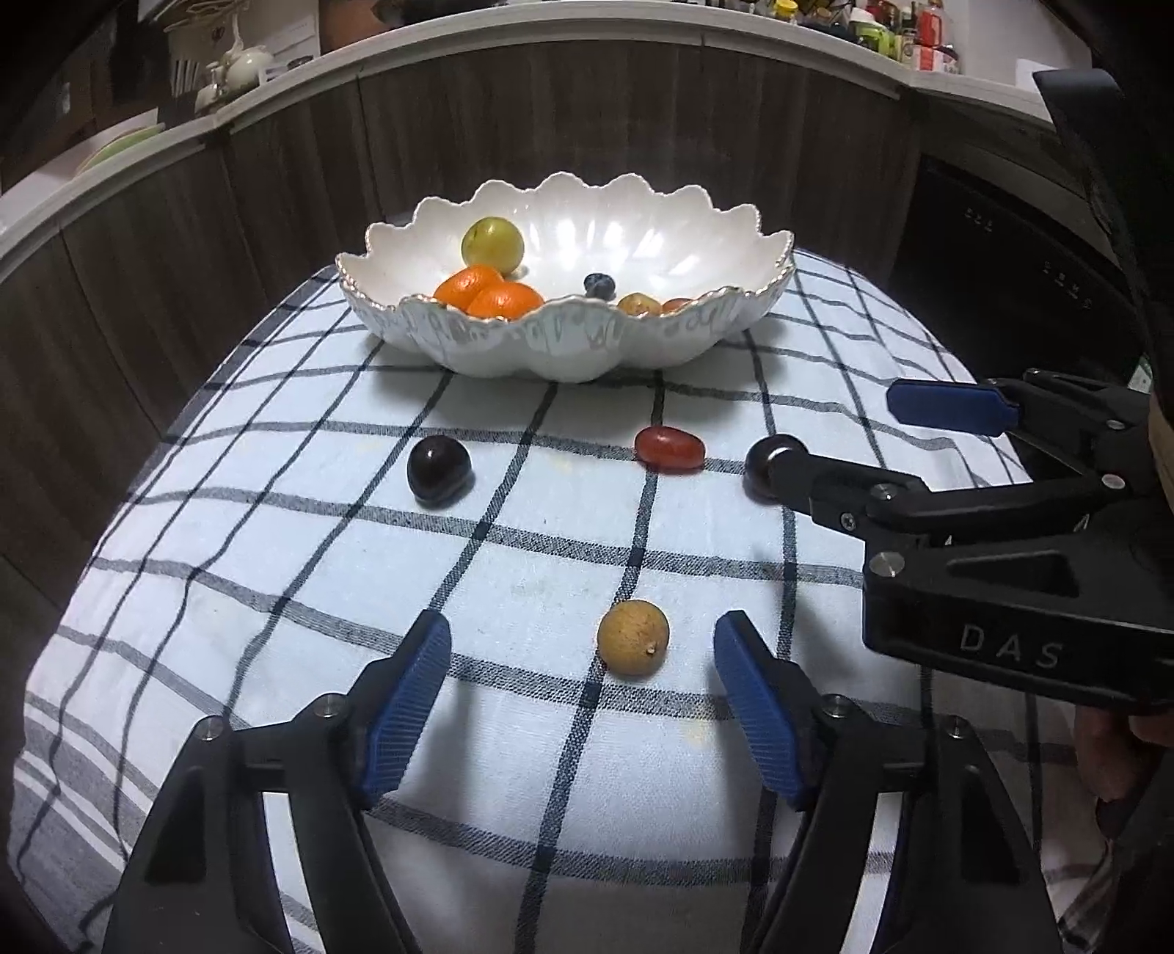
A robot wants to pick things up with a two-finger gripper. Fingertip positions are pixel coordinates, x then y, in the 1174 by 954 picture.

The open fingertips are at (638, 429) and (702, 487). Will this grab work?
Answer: Yes

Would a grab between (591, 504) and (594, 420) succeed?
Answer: No

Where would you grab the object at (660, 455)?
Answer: [[660, 412], [669, 510]]

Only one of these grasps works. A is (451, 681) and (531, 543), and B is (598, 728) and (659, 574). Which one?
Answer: B

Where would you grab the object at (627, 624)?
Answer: [[566, 631], [699, 658]]

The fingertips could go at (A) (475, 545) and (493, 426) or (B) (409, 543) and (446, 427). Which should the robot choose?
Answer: B

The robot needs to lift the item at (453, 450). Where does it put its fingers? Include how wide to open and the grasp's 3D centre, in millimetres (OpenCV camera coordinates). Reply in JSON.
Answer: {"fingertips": [[360, 505], [525, 451]], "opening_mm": 75, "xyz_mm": [-59, -10, 184]}

